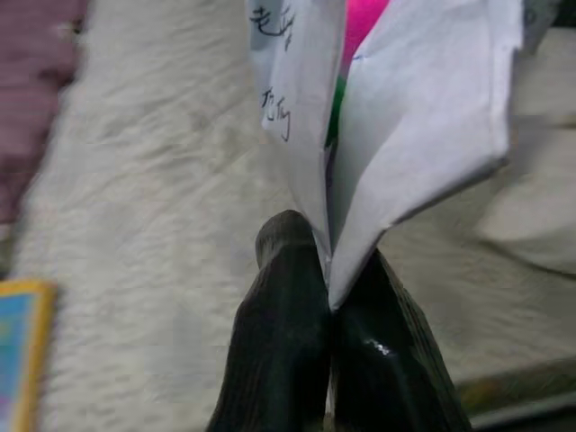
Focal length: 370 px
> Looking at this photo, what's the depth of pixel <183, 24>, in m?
Estimated at 0.866 m.
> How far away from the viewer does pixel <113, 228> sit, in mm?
Somewhere near 459 mm.
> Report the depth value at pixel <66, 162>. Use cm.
I'd estimate 52.7 cm.
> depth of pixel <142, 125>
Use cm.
The camera is 60.0 cm from pixel <142, 125>.
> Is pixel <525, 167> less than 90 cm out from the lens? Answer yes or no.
yes
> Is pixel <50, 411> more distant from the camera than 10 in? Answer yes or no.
yes
